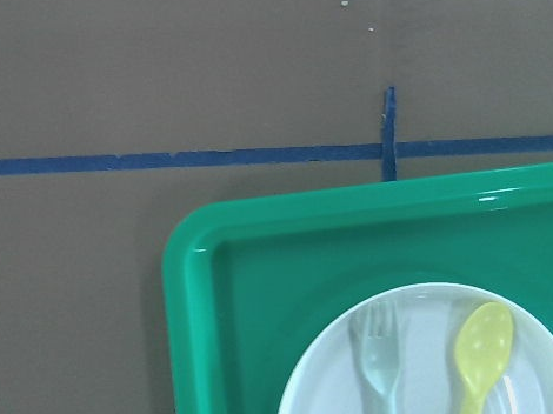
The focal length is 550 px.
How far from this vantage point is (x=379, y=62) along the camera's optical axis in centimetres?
33.5

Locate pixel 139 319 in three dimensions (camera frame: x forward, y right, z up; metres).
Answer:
(0.333, -0.084, -0.069)

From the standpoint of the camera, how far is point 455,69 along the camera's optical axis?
1.110 ft

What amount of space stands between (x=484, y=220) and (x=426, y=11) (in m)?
0.134

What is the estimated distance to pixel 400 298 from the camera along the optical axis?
318 millimetres

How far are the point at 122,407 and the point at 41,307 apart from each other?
0.079 meters

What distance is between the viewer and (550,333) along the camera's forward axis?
324 millimetres

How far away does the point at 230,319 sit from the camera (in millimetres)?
327

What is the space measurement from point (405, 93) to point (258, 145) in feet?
0.315

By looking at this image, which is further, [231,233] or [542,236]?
[542,236]

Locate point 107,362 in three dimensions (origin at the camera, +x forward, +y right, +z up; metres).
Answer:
(0.333, -0.103, -0.095)

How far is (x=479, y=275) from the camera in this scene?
0.342m

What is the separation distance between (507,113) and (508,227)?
0.232 ft

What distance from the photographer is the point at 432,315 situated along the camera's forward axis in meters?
0.321

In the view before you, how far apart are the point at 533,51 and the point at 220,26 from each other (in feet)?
0.636

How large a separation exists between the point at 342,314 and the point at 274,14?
18.4 cm

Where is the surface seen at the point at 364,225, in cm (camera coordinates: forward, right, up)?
(33.3, 5.3, -1.1)

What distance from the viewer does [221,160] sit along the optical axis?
0.331 metres

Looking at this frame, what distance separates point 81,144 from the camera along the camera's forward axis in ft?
1.075
